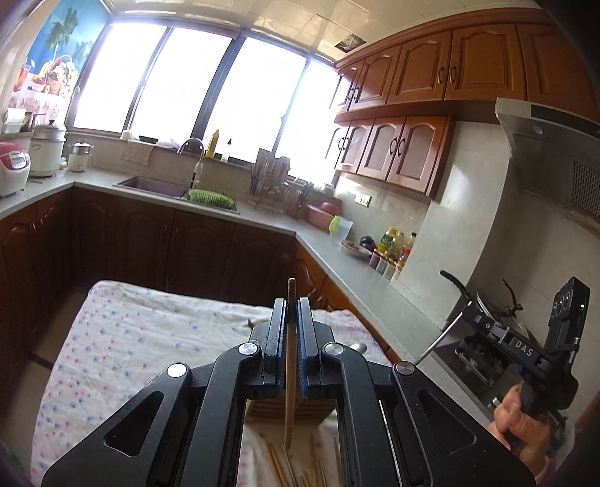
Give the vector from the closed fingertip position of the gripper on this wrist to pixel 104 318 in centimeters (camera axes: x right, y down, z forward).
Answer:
(-38.5, 11.6, 22.3)

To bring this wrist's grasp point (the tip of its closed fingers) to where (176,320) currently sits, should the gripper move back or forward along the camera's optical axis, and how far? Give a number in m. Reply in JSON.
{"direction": "forward", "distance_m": 0.325}

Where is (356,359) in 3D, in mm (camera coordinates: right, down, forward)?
(24, 39, 71)

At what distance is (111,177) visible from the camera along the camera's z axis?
1.14 metres

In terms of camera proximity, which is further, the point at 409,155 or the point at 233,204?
the point at 233,204

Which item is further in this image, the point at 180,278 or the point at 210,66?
the point at 210,66

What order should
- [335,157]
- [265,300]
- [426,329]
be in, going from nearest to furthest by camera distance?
[426,329] < [265,300] < [335,157]

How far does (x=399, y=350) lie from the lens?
55.1cm

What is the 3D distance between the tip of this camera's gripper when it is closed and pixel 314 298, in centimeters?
94.7

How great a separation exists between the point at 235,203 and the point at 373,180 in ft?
3.01

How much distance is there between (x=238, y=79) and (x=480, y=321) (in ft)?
6.88

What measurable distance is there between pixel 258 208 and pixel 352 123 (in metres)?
0.95

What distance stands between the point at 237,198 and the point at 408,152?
1.21 meters

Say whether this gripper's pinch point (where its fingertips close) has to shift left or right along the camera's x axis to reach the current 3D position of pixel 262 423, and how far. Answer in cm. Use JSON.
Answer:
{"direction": "left", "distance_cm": 4.3}

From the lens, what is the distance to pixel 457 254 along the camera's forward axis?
2.396 feet

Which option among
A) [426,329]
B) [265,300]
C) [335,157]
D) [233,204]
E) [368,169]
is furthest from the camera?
[335,157]

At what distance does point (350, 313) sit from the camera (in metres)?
0.75

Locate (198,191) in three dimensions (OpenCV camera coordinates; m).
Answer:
(-0.533, -0.326, 1.279)

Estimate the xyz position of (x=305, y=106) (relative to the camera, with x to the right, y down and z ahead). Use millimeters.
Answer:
(149, -1244, 1789)

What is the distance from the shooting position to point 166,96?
1.41 metres

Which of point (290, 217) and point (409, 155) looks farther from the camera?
point (290, 217)

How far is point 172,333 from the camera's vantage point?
41.5cm

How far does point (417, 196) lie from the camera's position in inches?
39.92

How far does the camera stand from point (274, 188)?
160.0cm

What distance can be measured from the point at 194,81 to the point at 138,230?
131.4cm

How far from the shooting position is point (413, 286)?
0.91 m

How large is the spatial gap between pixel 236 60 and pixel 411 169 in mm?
1652
